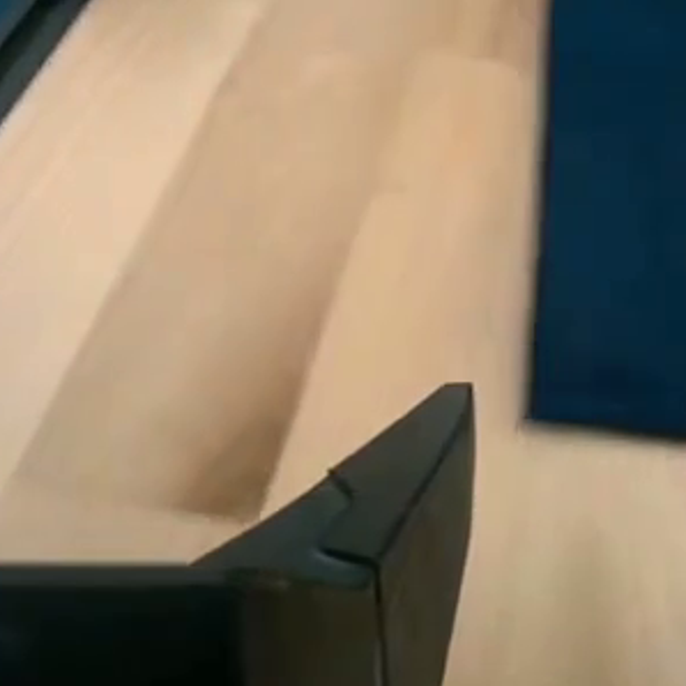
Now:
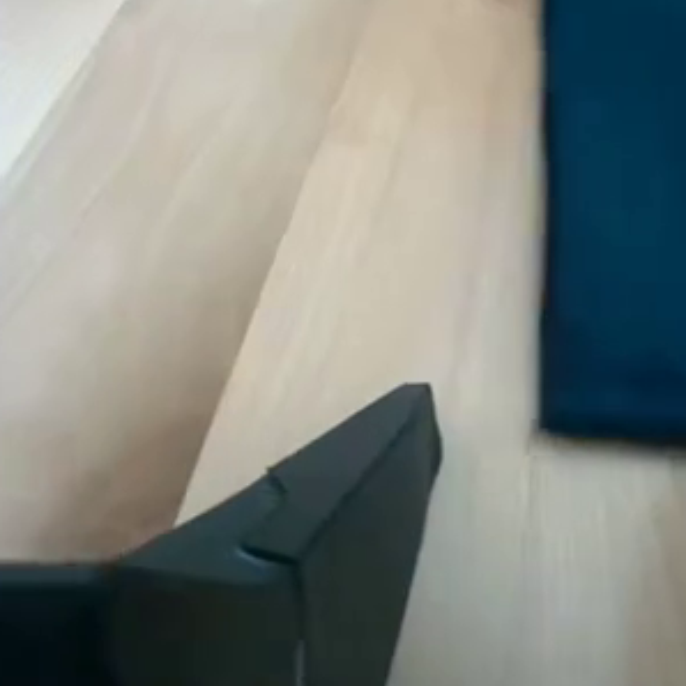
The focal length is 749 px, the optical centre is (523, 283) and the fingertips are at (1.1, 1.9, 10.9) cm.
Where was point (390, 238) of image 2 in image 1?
[424, 266]
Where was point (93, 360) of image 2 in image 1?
[209, 366]
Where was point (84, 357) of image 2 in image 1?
[203, 365]
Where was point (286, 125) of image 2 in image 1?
[346, 178]
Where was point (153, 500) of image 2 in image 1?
[252, 474]
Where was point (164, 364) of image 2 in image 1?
[258, 371]
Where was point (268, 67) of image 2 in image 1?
[332, 131]
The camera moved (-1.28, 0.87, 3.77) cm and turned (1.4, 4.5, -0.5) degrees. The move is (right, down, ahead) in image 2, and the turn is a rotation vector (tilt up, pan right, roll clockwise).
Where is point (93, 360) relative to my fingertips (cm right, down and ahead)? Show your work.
In image 1: (209, 366)
Lens distortion: small
With the camera's turn undone = (209, 366) rotated by (-1.4, -4.5, 0.5) degrees = (135, 385)
Shift in x = 135 - 93 = 42 px
Pixels from centre = 135 - 523 = -388 px
Depth = (focal length · move right - pixels from centre · move ahead) / shift = (749 · (-1.28) - (-388) · 3.77) / 42 = (-958.72 - (-1462.76)) / 42 = 504.04 / 42 = 12.0 cm
Right of the camera = (x - centre x) · depth / focal length = (93 - 523) · 12.0 / 749 = -6.9 cm
Down from the camera = (y - centre y) · depth / focal length = (360 - 283) · 12.0 / 749 = 1.2 cm
From the fingertips = (right, down, depth) - fingertips = (-6.9, 1.2, 12.0) - (1.1, 1.9, 10.9) = (-8.0, -0.7, 1.1) cm
Between the fingers? no
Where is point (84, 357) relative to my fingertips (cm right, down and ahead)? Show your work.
In image 1: (203, 365)
Lens distortion: small
With the camera's turn undone = (203, 365) rotated by (-1.4, -4.5, 0.5) degrees = (129, 384)
Shift in x = 129 - 84 = 45 px
Pixels from centre = 129 - 523 = -394 px
Depth = (focal length · move right - pixels from centre · move ahead) / shift = (749 · (-1.28) - (-394) · 3.77) / 45 = (-958.72 - (-1485.38)) / 45 = 526.66 / 45 = 11.7 cm
Right of the camera = (x - centre x) · depth / focal length = (84 - 523) · 11.7 / 749 = -6.9 cm
Down from the camera = (y - centre y) · depth / focal length = (357 - 283) · 11.7 / 749 = 1.2 cm
From the fingertips = (right, down, depth) - fingertips = (-6.9, 1.2, 11.7) - (1.1, 1.9, 10.9) = (-8.0, -0.7, 0.8) cm
Between the fingers? no
